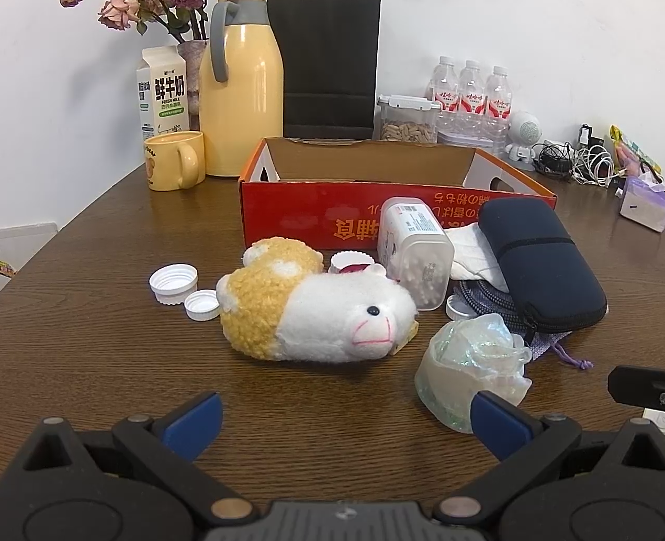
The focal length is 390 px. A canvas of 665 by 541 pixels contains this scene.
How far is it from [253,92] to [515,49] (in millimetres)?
625

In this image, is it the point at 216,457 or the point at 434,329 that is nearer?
the point at 216,457

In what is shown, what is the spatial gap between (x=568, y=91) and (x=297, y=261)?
0.92m

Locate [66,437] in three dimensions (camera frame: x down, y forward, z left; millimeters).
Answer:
(38, 71, 64)

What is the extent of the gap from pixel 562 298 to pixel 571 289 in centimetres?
1.3

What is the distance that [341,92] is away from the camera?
0.69 m

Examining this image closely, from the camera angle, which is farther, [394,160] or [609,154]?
[609,154]

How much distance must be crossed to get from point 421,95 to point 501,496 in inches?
34.50

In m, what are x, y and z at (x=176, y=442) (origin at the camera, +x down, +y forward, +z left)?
(0.048, 0.097, 0.045)

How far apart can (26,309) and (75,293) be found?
2.19 inches

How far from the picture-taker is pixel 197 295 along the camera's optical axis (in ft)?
0.98

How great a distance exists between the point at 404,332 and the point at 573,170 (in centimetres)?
84.6

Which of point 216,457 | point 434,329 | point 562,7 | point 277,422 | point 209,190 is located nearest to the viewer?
point 216,457

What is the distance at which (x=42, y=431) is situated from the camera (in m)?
0.07

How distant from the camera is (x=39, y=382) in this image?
0.21 m

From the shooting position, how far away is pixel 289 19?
0.63m

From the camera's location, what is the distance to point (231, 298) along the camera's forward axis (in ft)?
0.74

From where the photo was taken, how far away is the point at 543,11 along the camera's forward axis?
0.68 m

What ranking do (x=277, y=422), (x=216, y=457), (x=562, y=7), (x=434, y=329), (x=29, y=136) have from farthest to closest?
(x=29, y=136) → (x=562, y=7) → (x=434, y=329) → (x=277, y=422) → (x=216, y=457)

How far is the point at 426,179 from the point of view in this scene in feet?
1.94

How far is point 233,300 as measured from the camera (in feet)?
0.73

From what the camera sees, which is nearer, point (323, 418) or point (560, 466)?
point (560, 466)

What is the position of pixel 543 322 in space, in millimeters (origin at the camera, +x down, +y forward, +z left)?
(32, 228, -138)
